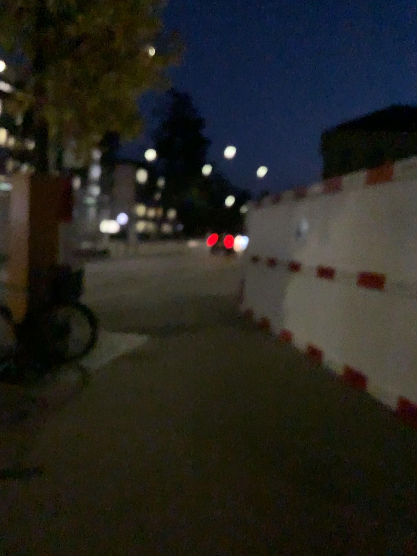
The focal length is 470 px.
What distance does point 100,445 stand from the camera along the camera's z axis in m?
3.06

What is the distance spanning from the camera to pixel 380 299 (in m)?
4.36

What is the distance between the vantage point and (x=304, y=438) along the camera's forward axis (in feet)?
10.8

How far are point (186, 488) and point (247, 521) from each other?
41 centimetres

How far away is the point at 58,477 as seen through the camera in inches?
104

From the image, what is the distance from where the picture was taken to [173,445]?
311cm

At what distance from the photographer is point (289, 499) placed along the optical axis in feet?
8.27

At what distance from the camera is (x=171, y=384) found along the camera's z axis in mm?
4375

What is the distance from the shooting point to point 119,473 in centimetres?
271

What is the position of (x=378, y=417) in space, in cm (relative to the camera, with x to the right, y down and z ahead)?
(137, 117, 382)

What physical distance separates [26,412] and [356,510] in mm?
2400

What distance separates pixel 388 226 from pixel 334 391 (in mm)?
1596

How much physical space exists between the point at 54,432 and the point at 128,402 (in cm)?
74

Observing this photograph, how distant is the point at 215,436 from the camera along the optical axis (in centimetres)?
327

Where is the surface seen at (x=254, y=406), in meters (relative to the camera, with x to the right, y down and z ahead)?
(0.38, 1.11, 3.91)

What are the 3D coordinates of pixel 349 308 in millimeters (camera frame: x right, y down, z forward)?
(1486, 382, 4957)
